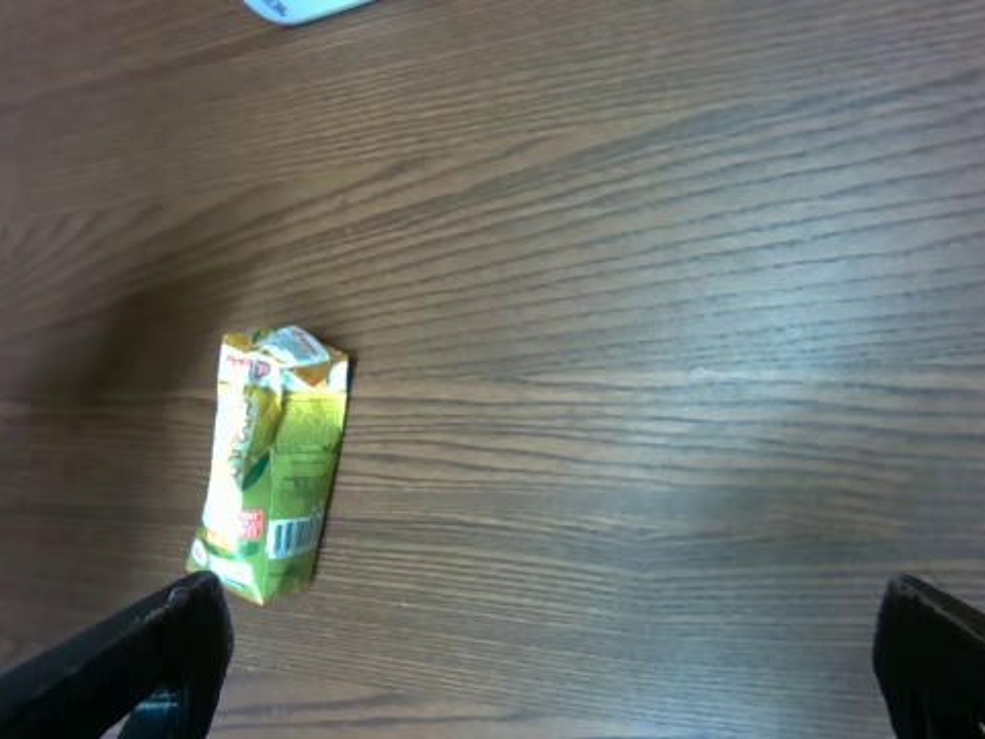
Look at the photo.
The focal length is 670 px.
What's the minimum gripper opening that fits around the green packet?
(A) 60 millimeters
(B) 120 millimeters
A
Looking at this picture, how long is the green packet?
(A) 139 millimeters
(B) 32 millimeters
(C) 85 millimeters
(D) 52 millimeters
A
